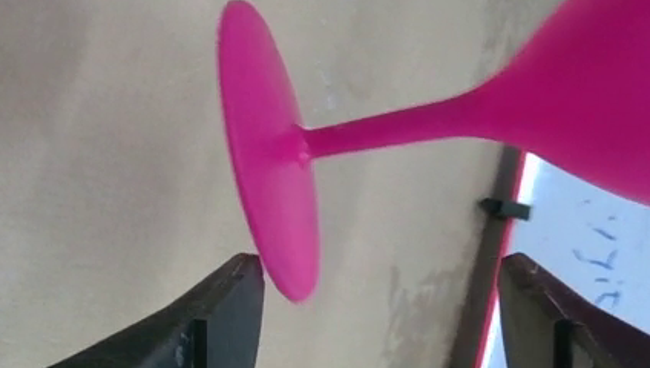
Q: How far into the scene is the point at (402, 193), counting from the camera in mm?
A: approximately 421 millimetres
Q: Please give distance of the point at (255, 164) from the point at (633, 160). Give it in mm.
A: approximately 80 millimetres
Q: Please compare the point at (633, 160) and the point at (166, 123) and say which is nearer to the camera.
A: the point at (633, 160)
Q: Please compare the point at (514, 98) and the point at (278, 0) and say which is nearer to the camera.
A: the point at (514, 98)
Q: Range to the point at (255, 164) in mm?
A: approximately 142 millimetres
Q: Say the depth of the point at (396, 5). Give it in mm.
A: approximately 371 millimetres
